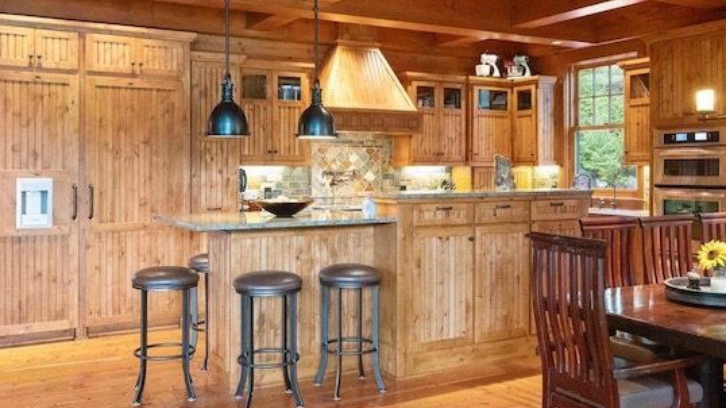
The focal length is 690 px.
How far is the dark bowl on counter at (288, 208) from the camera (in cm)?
454.7
